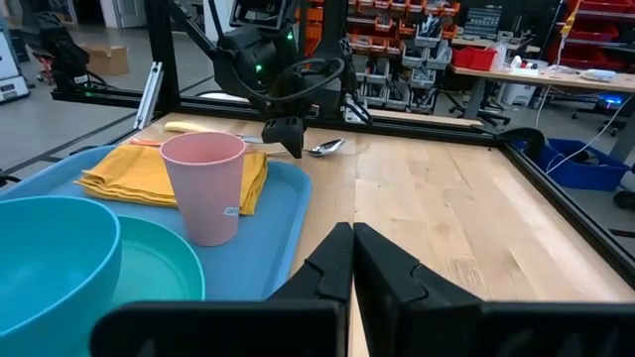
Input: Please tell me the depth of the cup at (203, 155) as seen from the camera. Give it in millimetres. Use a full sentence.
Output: The depth of the cup at (203, 155) is 351 millimetres.
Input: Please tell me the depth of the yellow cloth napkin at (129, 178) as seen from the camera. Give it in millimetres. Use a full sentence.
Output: The depth of the yellow cloth napkin at (129, 178) is 441 millimetres.
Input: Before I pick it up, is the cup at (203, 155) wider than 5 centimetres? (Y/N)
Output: Y
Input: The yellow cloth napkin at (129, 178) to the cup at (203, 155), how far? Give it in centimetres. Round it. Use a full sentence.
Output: Measured point to point, the yellow cloth napkin at (129, 178) and the cup at (203, 155) are 16 centimetres apart.
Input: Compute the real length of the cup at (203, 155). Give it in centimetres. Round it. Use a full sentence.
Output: The longest measurement of the cup at (203, 155) is around 12 centimetres.
